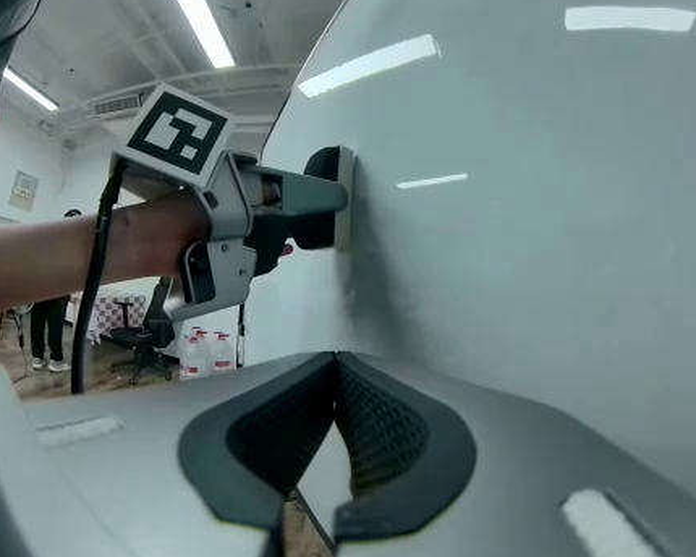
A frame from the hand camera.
Estimate the distance between the camera and point (164, 334). Report lengths in inches.

85.9

What's the depth of point (245, 127) in this frame in inches?

89.1

In three-dimensional space, how far apart are point (245, 127) and point (219, 169) in inches?

113.2

How much farther from the camera is point (157, 340) than point (258, 235) in inches?

76.8

How far off is point (230, 391) from point (376, 120) in inches?

9.5

Check whether point (376, 120) lies at a greater depth than point (219, 169).

yep

What's the distance to point (230, 391) from the camera position in inches?

3.0

